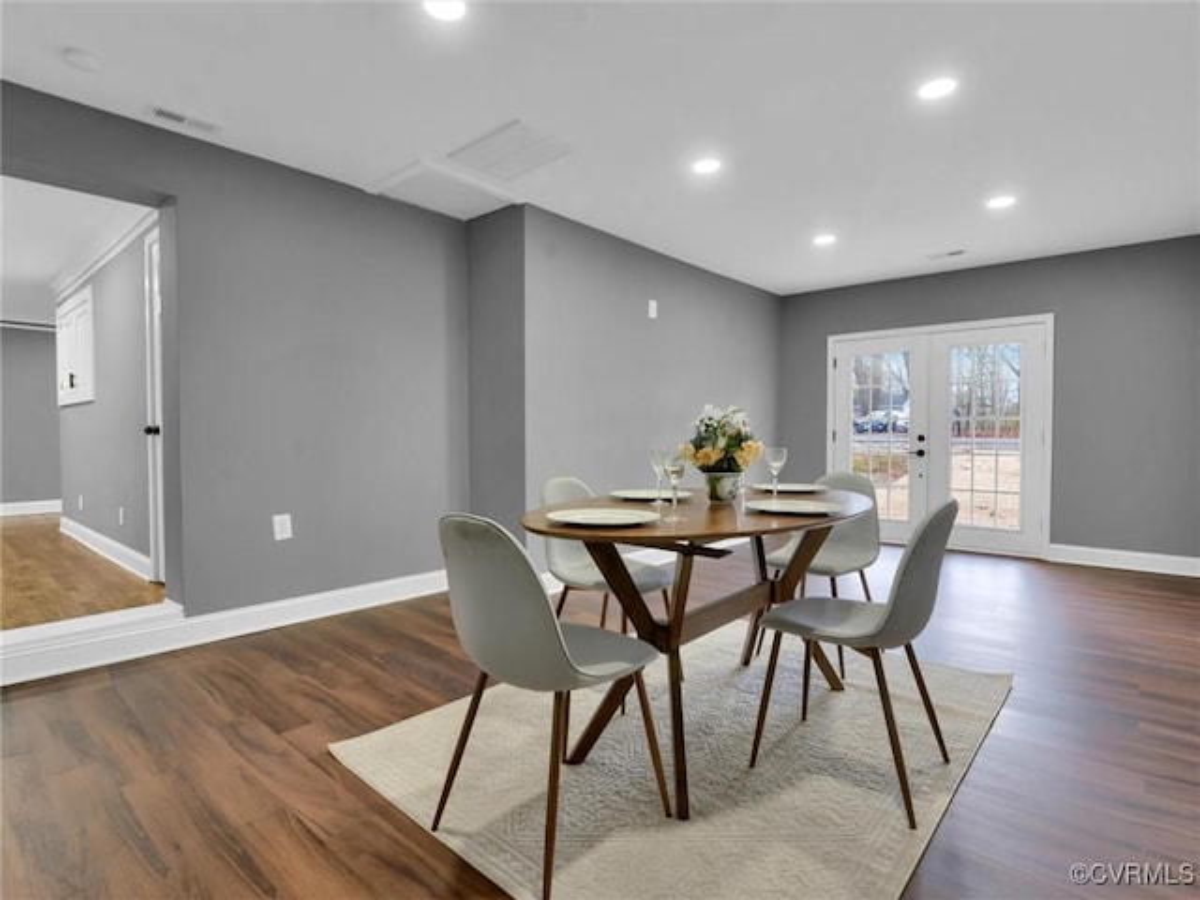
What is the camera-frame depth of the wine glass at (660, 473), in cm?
207.7
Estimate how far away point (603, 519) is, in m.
1.791
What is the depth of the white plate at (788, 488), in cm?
266.6
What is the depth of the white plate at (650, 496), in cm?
242.4
